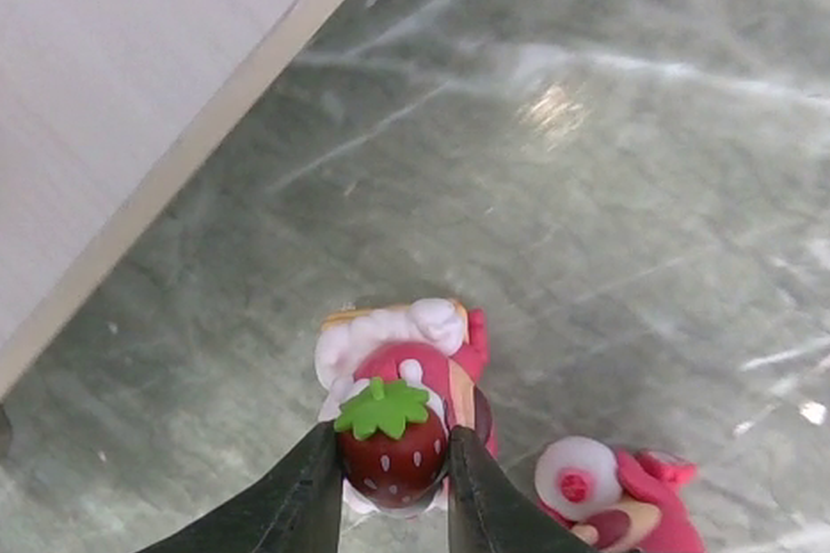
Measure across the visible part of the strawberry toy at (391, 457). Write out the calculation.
True size ≈ 2.6 cm
Edge pixels: (391, 383), (391, 512)
Size in the image = 512 − 383 = 129 px
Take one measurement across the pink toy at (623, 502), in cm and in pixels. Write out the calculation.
True size ≈ 3.8 cm
Edge pixels: (536, 484), (687, 515)
Size in the image = √((687 − 536)² + (515 − 484)²) = 154 px
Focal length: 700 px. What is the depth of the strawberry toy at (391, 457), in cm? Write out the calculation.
Depth = focal length × true size ÷ size in the image = 700 × 2.6 ÷ 129 = 14.1 cm
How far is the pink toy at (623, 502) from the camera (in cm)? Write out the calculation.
Depth = focal length × true size ÷ size in the image = 700 × 3.8 ÷ 154 = 17.3 cm
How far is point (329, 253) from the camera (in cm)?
20.5
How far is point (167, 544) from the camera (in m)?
0.08
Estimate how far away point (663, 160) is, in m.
0.18
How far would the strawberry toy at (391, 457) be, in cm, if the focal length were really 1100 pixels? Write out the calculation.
Depth = focal length × true size ÷ size in the image = 1100 × 2.6 ÷ 129 = 22.2 cm
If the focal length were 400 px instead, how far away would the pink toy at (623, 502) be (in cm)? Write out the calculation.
Depth = focal length × true size ÷ size in the image = 400 × 3.8 ÷ 154 = 9.9 cm
